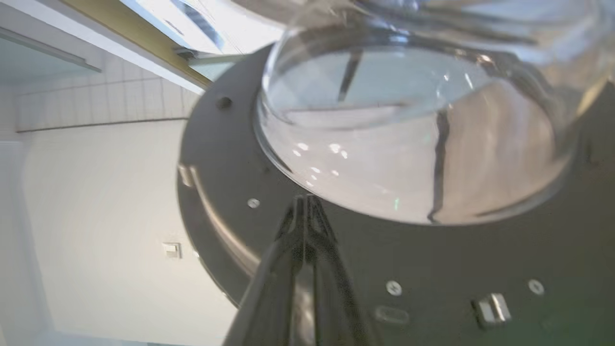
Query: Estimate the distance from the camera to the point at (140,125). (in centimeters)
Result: 128 cm.
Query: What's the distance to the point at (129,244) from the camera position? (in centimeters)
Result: 143 cm.
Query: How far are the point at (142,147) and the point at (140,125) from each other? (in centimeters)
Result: 12 cm.
